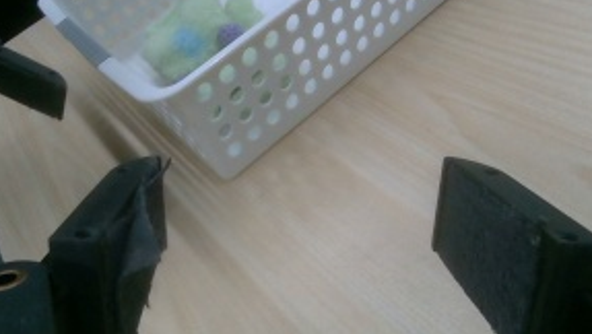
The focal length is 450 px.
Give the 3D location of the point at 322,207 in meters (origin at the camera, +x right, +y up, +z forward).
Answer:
(0.014, -0.021, 0.244)

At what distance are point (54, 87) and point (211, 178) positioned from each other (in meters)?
0.104

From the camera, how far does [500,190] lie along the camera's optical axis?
8.3 cm

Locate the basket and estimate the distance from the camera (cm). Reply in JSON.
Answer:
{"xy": [318, 62], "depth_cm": 26.2}

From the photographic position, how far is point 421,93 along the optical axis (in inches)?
10.81

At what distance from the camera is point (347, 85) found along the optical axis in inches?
11.58

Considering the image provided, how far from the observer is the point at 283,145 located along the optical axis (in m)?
0.277

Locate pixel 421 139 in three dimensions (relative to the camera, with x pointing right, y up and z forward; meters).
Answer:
(0.069, 0.016, 0.255)

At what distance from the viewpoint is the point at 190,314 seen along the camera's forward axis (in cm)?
22.5

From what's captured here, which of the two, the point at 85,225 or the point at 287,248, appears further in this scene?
the point at 287,248

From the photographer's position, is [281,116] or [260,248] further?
[281,116]

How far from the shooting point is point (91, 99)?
36.3cm

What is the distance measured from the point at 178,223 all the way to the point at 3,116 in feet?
0.813

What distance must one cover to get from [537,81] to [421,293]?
141 millimetres

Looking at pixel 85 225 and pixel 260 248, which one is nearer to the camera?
pixel 85 225

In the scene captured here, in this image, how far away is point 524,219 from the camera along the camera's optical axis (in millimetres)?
75

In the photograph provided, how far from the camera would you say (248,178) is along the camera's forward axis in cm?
26.8

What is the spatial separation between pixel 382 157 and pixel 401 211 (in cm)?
3.6
